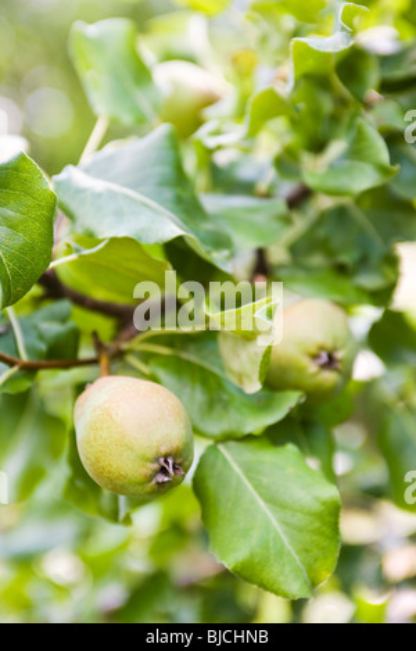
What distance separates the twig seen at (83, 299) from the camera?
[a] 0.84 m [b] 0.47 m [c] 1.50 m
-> b
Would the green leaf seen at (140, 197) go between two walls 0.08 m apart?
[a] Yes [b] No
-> a
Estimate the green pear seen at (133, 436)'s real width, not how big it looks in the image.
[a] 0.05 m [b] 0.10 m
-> a
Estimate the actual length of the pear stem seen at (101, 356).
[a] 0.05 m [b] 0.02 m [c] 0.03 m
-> b
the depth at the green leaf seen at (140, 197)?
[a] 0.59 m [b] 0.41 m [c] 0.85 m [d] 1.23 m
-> b
